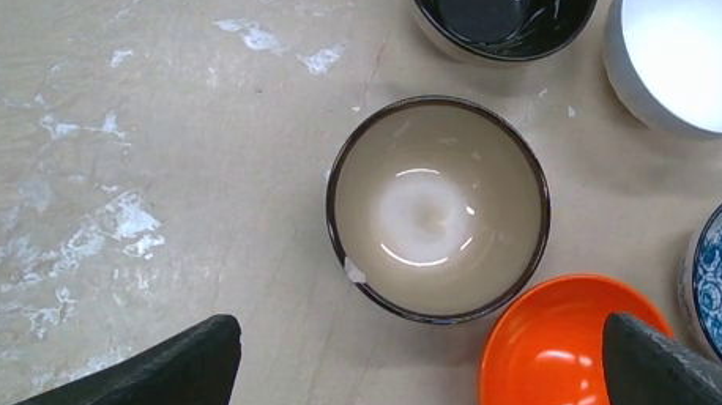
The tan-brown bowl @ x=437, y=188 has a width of eleven centimetres.
